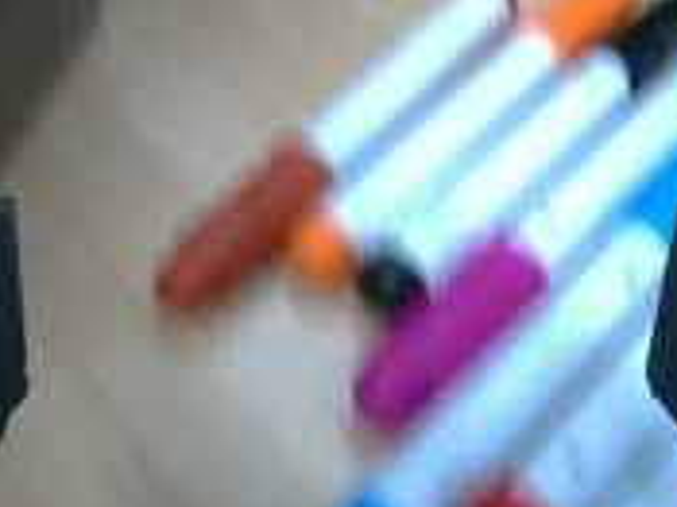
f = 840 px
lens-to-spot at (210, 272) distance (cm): 16.8
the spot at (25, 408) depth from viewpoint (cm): 16.1
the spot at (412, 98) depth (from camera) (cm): 20.3
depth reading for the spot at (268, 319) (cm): 17.7
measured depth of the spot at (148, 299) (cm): 17.8
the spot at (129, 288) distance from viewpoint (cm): 17.9
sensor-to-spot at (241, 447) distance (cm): 16.0
